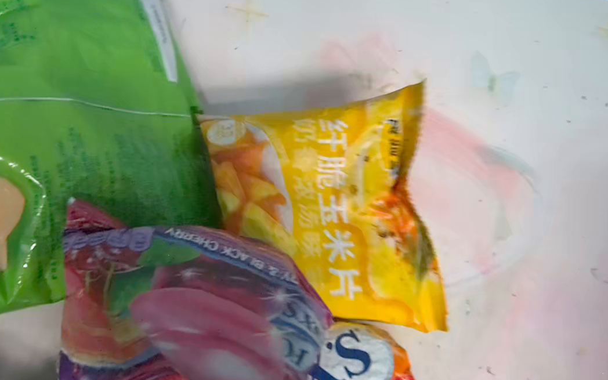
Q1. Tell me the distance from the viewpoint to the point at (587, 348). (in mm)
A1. 283

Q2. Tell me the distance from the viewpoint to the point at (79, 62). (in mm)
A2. 160

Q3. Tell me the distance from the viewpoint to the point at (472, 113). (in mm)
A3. 308

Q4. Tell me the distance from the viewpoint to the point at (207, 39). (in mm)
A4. 252

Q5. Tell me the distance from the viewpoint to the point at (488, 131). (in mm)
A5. 308

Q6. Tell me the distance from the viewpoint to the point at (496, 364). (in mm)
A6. 257

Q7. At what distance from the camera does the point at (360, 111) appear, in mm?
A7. 211

